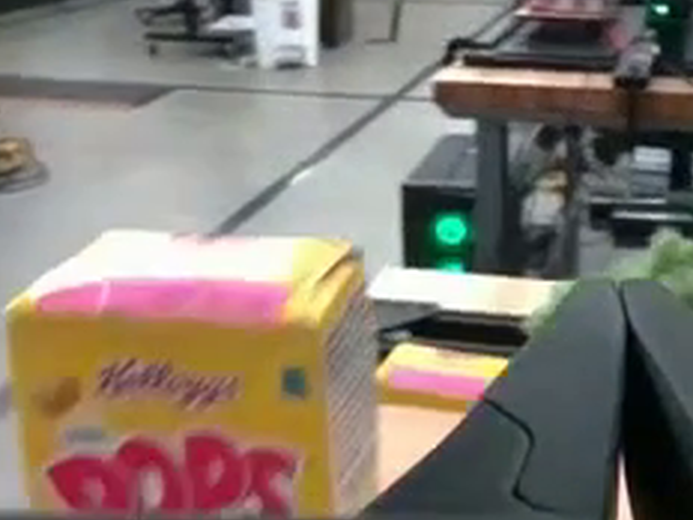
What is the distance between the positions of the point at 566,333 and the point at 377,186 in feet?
10.961

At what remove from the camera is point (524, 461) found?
0.065m

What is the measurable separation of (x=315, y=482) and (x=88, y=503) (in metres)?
0.055

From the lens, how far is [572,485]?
0.061m

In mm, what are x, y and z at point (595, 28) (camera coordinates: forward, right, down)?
(1706, 457, -425)

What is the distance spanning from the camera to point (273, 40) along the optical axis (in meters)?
5.157

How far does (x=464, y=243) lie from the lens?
2218 millimetres

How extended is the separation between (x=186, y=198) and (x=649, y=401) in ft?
11.293

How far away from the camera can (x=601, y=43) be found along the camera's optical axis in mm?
1703

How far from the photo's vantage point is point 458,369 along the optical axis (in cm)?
47.7

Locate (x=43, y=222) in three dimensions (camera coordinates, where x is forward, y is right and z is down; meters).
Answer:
(3.486, -0.986, -0.137)

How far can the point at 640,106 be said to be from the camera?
5.074 ft

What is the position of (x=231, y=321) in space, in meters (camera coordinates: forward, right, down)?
(0.218, -0.023, 0.012)

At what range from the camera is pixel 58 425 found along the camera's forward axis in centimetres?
23.9

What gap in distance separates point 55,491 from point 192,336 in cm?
5.6

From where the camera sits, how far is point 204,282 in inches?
8.92

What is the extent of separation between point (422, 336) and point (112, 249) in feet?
1.742

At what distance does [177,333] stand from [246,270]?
0.068 ft
